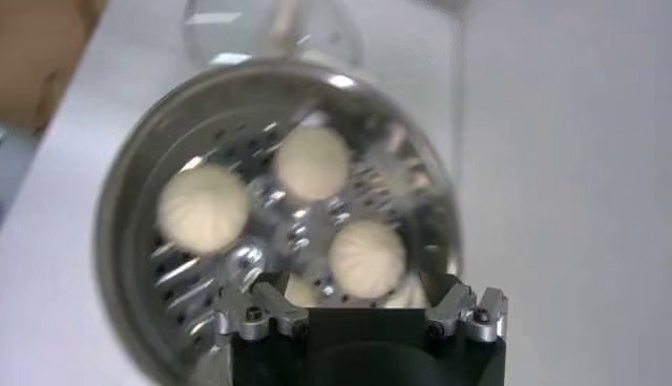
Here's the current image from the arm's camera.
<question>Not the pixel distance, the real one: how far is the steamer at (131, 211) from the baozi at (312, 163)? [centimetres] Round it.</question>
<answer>16</answer>
